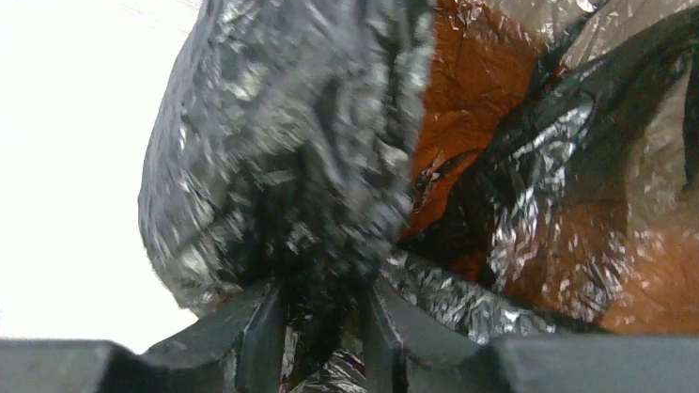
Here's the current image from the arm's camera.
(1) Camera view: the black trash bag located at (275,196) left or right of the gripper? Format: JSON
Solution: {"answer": "left"}
